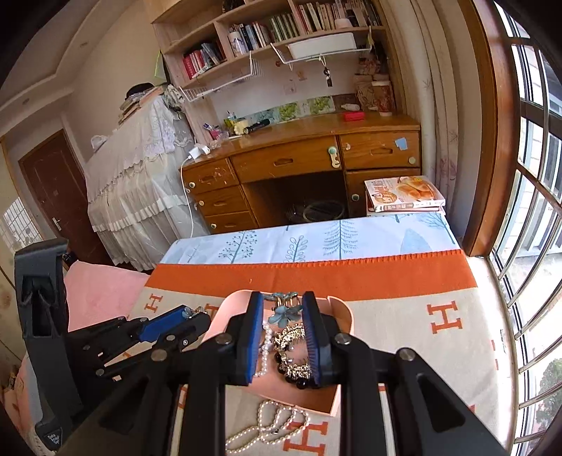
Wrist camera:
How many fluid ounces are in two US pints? 32 fluid ounces
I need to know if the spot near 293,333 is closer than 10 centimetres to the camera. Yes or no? no
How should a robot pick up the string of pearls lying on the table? Grip the strand gently and lift it slowly so the string doesn't snag or break.
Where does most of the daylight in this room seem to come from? It seems to come from the large window on the right side.
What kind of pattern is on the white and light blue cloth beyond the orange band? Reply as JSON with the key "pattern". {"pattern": "blue leaves or plants"}
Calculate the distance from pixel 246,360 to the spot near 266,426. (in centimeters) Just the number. 20.0
